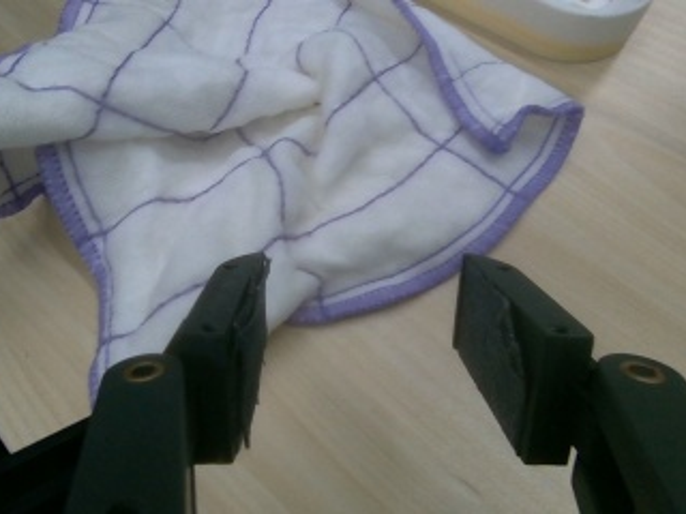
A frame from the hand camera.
From the camera, how far is the cloth located at (262, 138)? Answer: Its depth is about 19.0 cm.
What distance separates point (183, 206) from the camera? Answer: The depth is 16.9 cm.
Tell me how far it is between point (318, 350) and the cloth located at (262, 138). Answer: It comes to 8.9 cm.
